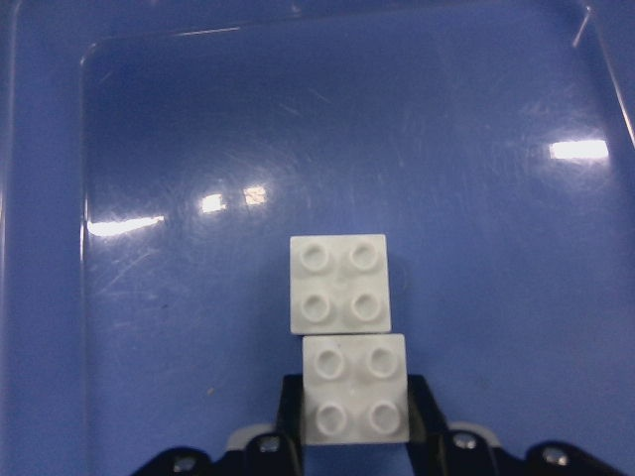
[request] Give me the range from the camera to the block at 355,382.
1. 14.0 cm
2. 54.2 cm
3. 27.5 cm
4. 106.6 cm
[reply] 1
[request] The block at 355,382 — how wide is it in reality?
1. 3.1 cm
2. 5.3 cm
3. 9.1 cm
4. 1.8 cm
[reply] 1
